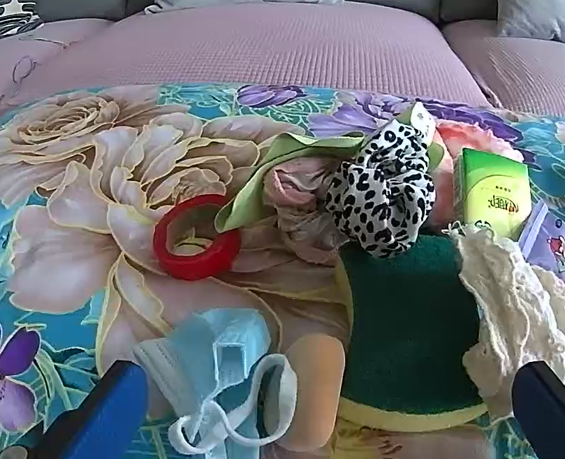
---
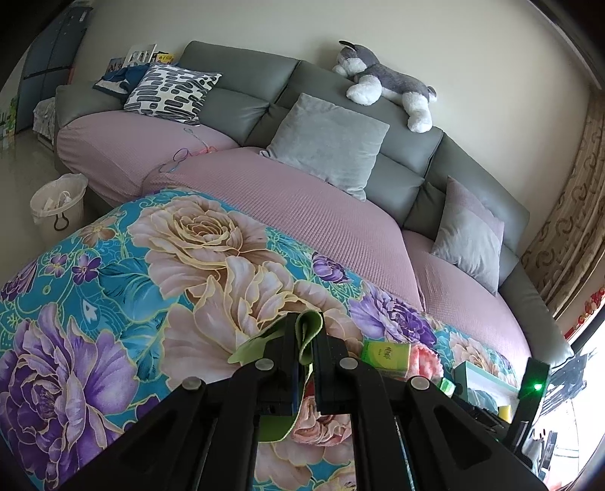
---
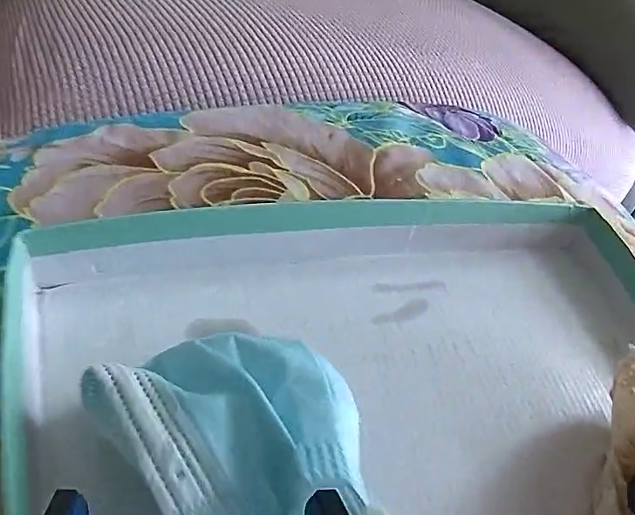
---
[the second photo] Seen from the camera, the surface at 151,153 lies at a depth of 0.509 meters.
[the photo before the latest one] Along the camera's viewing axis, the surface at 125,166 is 0.469 meters out.
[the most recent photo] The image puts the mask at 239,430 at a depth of 0.127 meters.
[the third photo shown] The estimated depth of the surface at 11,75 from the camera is 0.356 meters.
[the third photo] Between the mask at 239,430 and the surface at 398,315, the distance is 0.102 meters.
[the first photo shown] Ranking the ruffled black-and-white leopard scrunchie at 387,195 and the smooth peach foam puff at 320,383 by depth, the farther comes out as the ruffled black-and-white leopard scrunchie.
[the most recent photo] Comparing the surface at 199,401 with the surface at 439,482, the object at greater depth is the surface at 439,482.
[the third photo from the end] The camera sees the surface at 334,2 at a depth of 0.742 meters.
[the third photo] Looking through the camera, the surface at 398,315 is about 0.213 meters away.
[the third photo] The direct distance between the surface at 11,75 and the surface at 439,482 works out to 0.401 meters.
